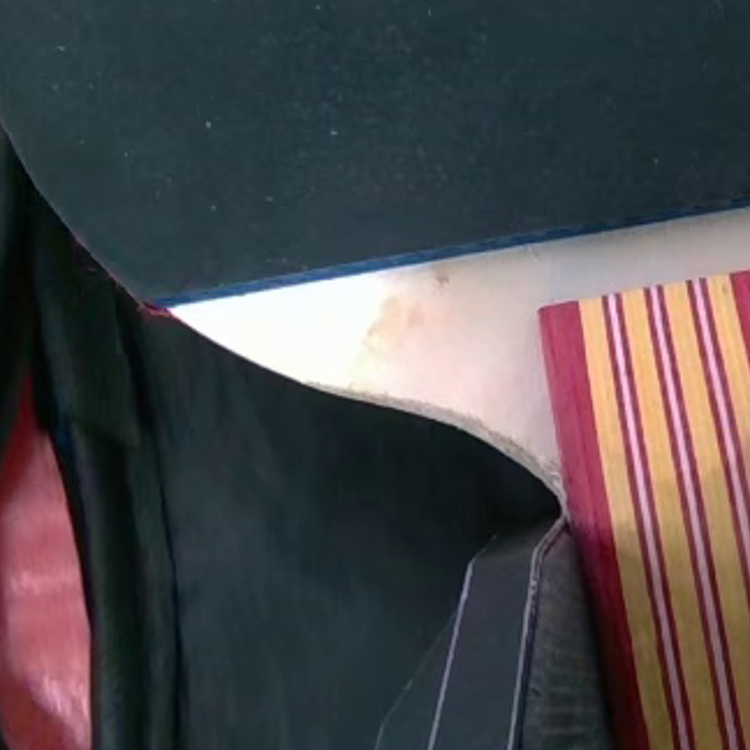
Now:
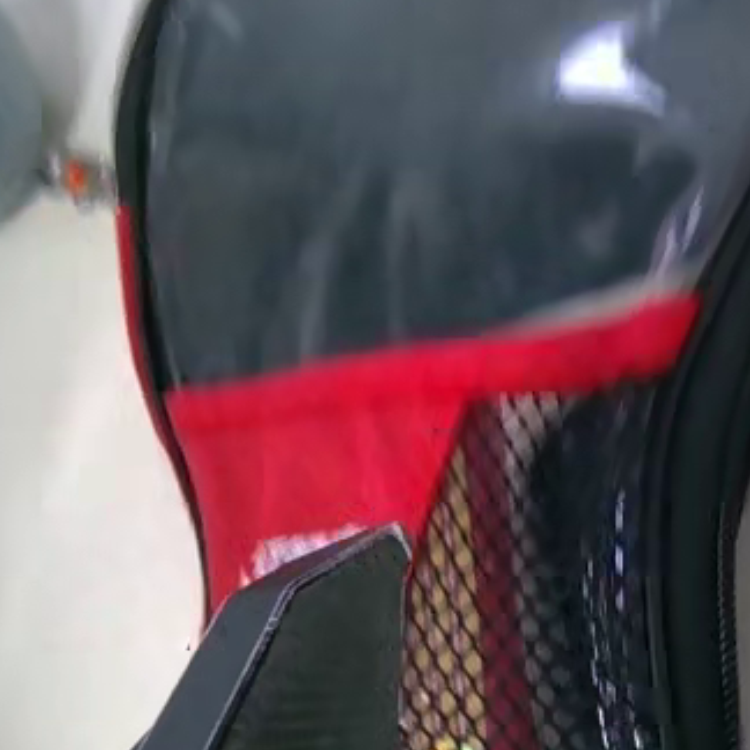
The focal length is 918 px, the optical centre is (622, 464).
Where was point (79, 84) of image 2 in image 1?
out of view
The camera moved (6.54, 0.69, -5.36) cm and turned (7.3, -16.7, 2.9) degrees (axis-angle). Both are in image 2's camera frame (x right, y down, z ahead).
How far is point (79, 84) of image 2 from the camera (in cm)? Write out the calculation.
Same point in image 1: out of view, so can't triangulate
Depth by eye ≈ 25.2 cm
